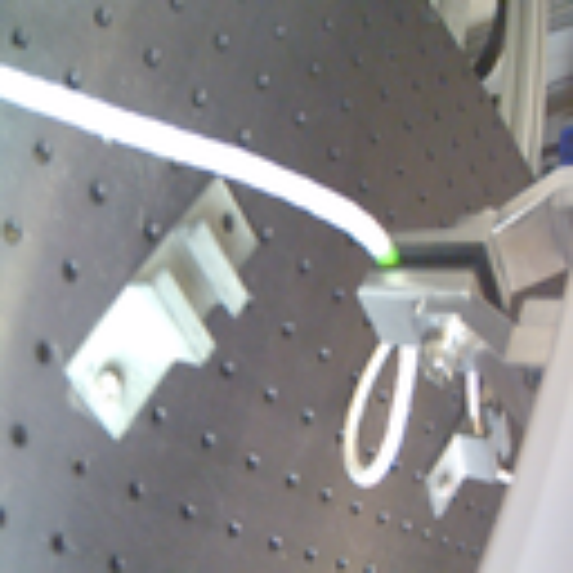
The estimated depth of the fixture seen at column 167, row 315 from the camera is 16.1 cm.
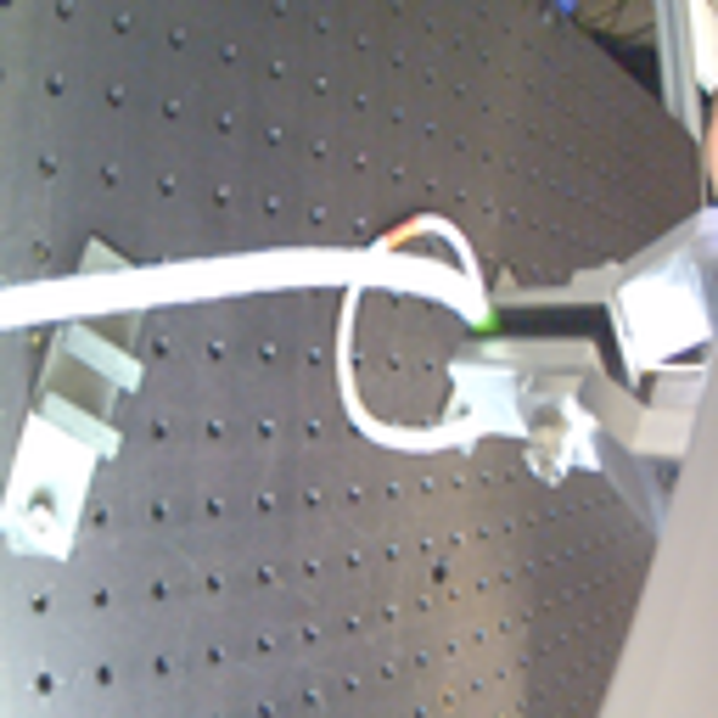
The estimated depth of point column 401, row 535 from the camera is 30.5 cm.
